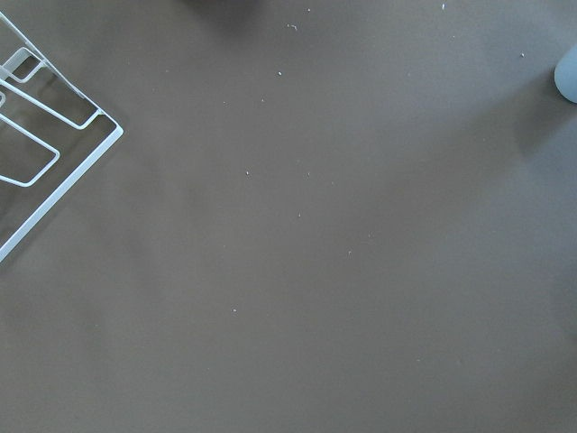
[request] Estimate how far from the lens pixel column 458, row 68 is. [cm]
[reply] 44.0
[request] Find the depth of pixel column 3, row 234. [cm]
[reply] 38.4
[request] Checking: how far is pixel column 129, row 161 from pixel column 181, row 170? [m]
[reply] 0.051
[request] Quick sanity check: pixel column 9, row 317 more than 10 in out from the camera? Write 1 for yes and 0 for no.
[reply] 1
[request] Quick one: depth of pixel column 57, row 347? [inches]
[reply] 14.6
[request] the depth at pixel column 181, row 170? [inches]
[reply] 15.9
